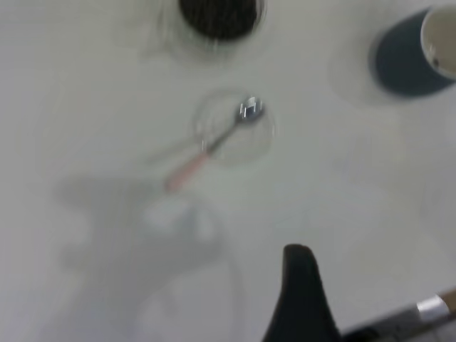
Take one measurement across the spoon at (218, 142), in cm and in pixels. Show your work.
True size ≈ 14.4 cm
Edges: (170, 191), (261, 100)
Size in pixels = √((261 - 170)² + (191 - 100)²) = 129 px
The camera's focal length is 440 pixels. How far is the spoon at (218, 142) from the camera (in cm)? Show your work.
Depth = focal length × true size / size in pixels = 440 × 14.4 / 129 = 49.1 cm
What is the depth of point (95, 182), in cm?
45.6
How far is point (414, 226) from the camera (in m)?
0.521
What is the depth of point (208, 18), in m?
0.411
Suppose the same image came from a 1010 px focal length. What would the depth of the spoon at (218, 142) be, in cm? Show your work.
Depth = focal length × true size / size in pixels = 1010 × 14.4 / 129 = 112.7 cm
